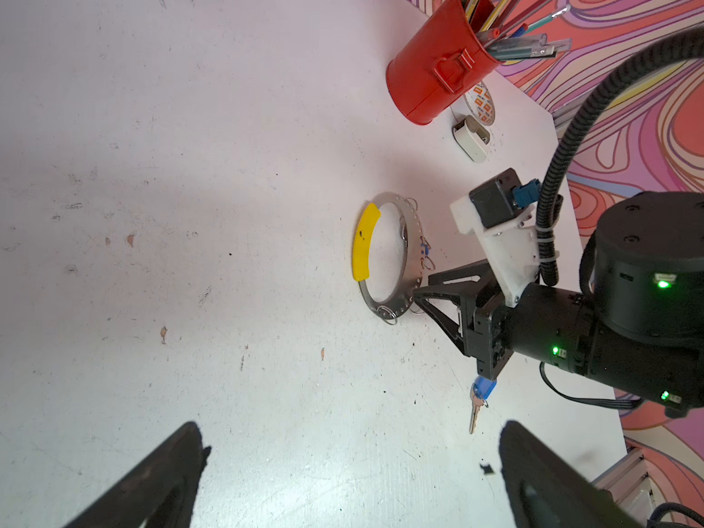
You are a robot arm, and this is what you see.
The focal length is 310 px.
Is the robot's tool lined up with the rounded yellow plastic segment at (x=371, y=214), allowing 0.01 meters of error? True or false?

False

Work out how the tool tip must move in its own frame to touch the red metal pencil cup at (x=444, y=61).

It's 109 millimeters right, 128 millimeters up and 338 millimeters forward in the gripper's frame.

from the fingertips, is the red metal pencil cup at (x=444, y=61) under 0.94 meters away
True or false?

True

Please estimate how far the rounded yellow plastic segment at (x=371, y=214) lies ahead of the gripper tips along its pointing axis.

Close to 257 millimeters.

